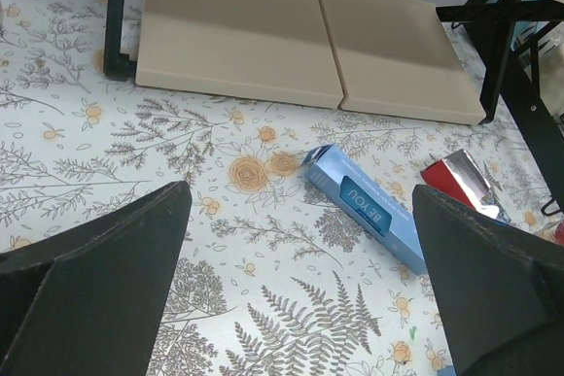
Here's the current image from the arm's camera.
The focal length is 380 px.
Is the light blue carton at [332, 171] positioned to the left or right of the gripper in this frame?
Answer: right
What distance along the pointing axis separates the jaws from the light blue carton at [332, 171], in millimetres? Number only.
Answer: 140
